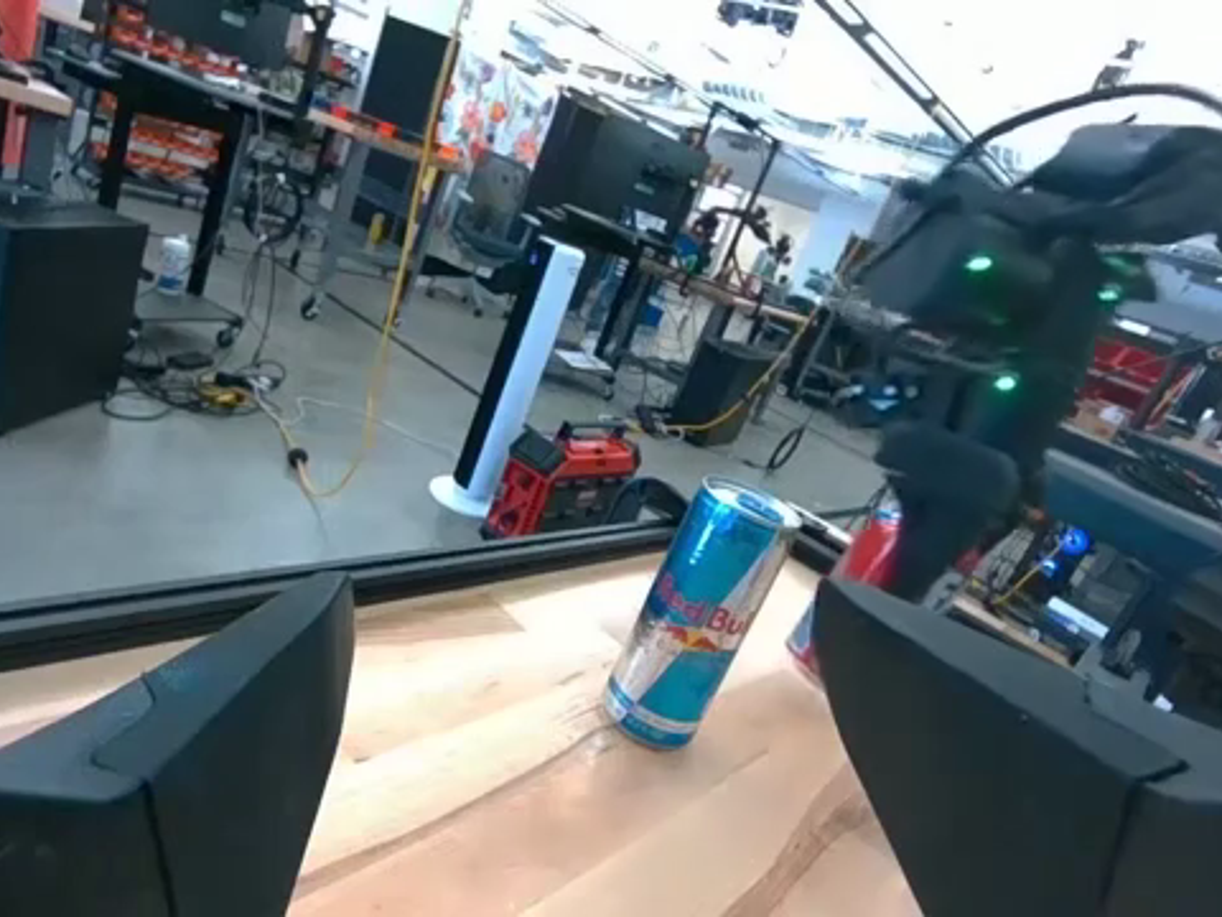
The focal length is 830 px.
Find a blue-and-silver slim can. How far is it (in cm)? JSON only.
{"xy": [734, 543], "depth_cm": 38.0}
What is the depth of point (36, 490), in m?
1.94
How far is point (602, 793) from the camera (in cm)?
37.5
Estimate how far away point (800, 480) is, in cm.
417.0
